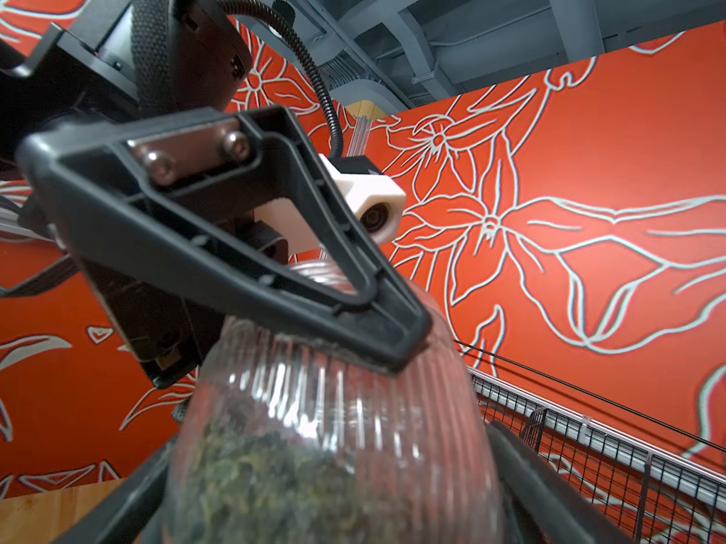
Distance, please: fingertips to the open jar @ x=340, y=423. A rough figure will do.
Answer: 3 cm
